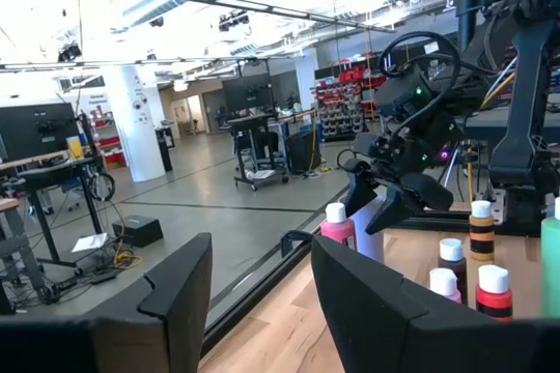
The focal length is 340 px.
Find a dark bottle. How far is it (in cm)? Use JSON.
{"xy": [451, 255], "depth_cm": 43.0}
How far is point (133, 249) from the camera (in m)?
3.084
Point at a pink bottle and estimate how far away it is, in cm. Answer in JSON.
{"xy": [338, 229], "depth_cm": 49.1}
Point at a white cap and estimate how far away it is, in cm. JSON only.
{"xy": [493, 275], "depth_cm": 37.2}
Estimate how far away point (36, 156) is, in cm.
265.6
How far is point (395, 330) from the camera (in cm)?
6.2
